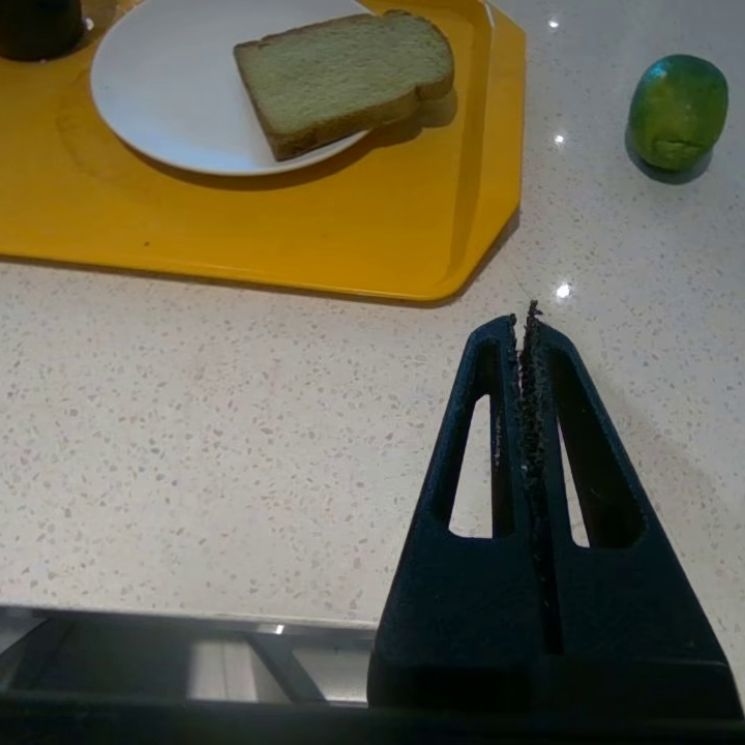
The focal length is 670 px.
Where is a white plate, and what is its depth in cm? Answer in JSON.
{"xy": [171, 94], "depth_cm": 43.8}
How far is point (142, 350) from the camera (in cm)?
35.8
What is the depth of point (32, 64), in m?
0.452
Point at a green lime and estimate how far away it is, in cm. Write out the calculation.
Position in the image: (678, 111)
Opposite edges: (662, 171), (693, 56)
Apparent span = sqrt((693 - 662)^2 + (171 - 56)^2) = 119 px
Actual span ≈ 7.3 cm
Distance from the camera = focal length * actual span / apparent span = 670 * 7.3 / 119 = 41.1 cm
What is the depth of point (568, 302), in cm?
40.0
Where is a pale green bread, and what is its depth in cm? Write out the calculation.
Position in the image: (344, 77)
Opposite edges: (251, 102), (453, 57)
Apparent span = sqrt((453 - 251)^2 + (102 - 57)^2) = 207 px
Actual span ≈ 13.2 cm
Distance from the camera = focal length * actual span / apparent span = 670 * 13.2 / 207 = 42.7 cm
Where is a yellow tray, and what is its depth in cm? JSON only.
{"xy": [99, 221], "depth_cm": 39.4}
